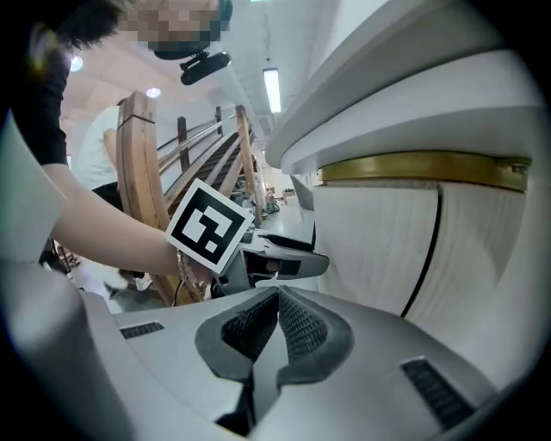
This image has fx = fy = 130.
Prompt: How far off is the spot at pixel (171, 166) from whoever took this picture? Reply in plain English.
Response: I'd estimate 204.4 cm.

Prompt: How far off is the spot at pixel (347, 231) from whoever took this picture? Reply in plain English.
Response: I'd estimate 14.3 cm.

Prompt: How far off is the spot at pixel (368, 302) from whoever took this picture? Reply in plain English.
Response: I'd estimate 13.0 cm.

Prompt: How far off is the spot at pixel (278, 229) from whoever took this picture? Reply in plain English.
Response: I'd estimate 222.2 cm.

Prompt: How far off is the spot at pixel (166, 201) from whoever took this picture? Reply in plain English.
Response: I'd estimate 59.6 cm.

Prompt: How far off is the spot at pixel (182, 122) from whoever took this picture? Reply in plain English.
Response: I'd estimate 213.5 cm.

